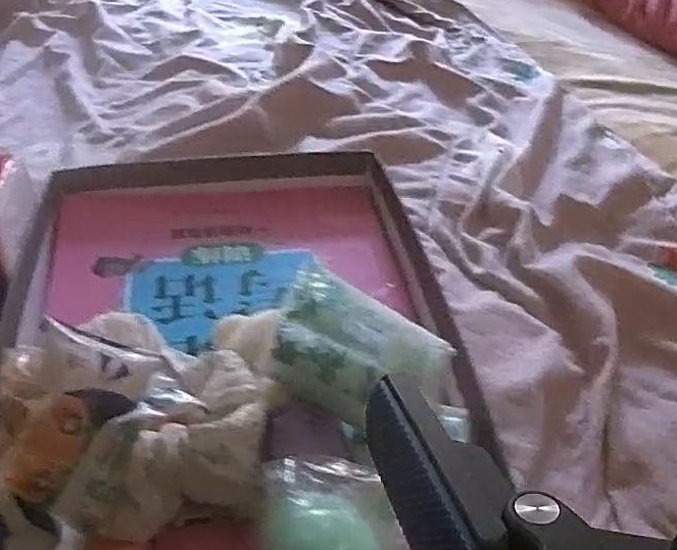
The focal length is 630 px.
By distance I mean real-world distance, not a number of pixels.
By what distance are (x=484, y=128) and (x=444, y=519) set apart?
1.551 ft

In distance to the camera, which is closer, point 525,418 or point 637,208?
point 525,418

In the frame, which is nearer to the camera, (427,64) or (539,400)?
(539,400)

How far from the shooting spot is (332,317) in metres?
0.259

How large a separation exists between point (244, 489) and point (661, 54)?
0.756m

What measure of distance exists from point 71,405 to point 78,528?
47 millimetres

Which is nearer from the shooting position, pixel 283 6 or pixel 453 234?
pixel 453 234

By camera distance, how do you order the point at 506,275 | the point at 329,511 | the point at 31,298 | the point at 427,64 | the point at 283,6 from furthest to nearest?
the point at 283,6 → the point at 427,64 → the point at 506,275 → the point at 31,298 → the point at 329,511

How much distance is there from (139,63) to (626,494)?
0.566 meters

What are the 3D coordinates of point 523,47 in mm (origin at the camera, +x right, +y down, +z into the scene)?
(225, -253, 680)

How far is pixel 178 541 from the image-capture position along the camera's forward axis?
239 millimetres

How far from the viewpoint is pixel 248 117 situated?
47.4cm

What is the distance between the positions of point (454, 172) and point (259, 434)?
0.289 meters

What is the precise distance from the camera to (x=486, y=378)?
0.998 ft

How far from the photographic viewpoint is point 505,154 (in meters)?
0.465

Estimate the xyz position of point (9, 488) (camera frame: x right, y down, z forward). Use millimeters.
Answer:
(-111, 79, 192)

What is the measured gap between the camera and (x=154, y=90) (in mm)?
541

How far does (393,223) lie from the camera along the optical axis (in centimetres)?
39.5

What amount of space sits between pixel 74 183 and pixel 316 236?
0.537ft

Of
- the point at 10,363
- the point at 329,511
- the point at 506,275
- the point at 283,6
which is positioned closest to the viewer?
the point at 329,511

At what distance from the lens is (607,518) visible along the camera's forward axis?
0.271 m

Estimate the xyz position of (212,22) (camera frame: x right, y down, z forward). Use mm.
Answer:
(-135, -285, 665)

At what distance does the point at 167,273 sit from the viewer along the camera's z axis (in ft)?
1.187
